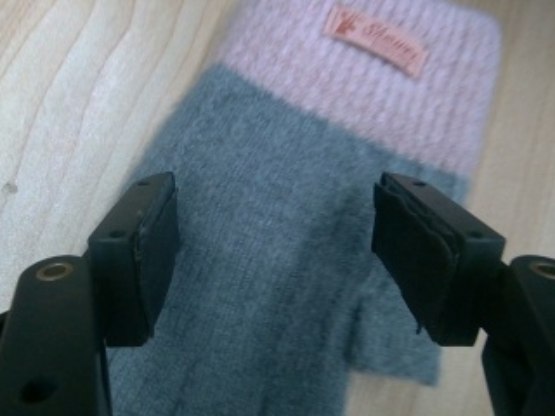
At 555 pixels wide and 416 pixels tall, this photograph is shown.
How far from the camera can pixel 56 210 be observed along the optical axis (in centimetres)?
11.8

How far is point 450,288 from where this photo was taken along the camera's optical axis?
0.074 meters

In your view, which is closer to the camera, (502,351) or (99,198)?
(502,351)

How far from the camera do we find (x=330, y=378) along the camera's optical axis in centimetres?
10.7

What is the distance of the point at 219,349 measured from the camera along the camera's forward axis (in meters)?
0.102

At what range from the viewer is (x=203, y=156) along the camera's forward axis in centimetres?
11.6

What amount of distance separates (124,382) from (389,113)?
120 millimetres

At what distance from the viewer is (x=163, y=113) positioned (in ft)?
0.432

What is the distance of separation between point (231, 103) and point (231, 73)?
0.012 m

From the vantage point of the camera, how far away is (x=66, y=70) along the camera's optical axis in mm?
127

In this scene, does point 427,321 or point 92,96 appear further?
point 92,96

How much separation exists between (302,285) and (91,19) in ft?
0.395

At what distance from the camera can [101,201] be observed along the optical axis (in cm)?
12.1

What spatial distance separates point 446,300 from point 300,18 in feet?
0.370

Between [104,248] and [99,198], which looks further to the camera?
[99,198]

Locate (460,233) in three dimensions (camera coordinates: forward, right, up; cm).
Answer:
(7.4, 3.5, -0.5)

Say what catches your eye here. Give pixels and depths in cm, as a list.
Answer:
- cuff (370,78): 13.8 cm

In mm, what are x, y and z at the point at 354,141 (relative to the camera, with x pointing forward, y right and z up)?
(130, 26, 23)
